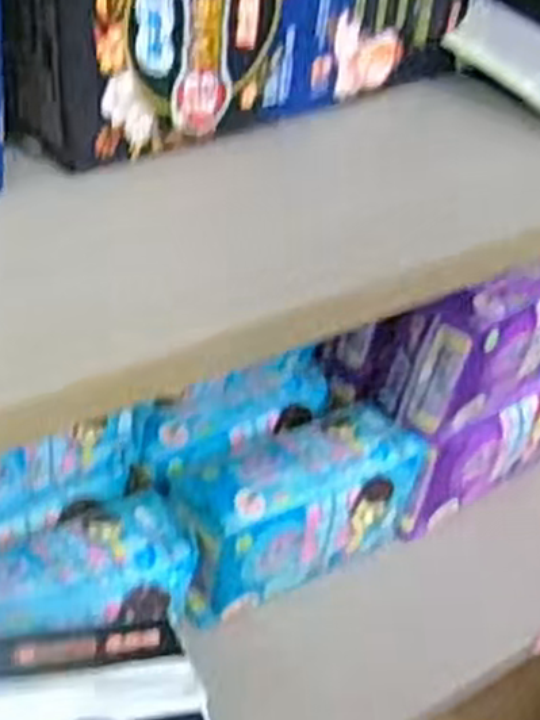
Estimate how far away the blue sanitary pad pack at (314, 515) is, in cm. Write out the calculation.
Endpoints: (196, 549), (428, 444)
Physical size ≈ 15.7 cm
Apparent size = √((428 - 196)² + (549 - 444)²) = 255 px
Focal length ≈ 1080 px
Depth = focal length · physical size / apparent size = 1080 · 15.7 / 255 = 66.5 cm
